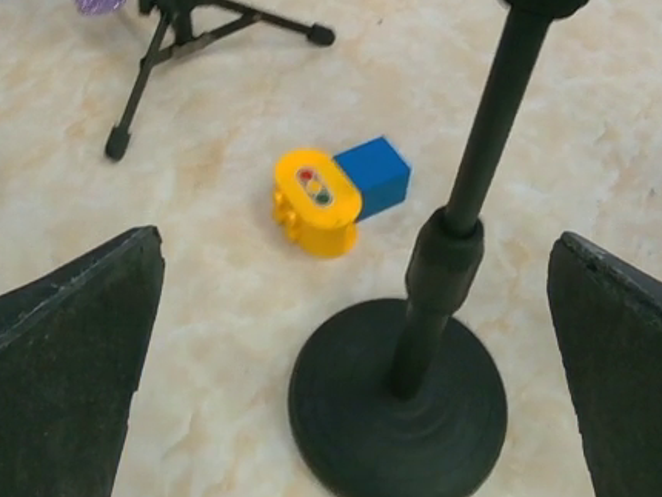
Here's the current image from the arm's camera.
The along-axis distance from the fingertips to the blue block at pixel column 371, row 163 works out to 179 millimeters.
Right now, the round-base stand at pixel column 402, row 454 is 195 millimeters from the gripper tips.
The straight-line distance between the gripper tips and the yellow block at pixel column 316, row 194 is 238 millimeters.
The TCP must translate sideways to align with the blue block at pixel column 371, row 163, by 14 millimeters to the right.
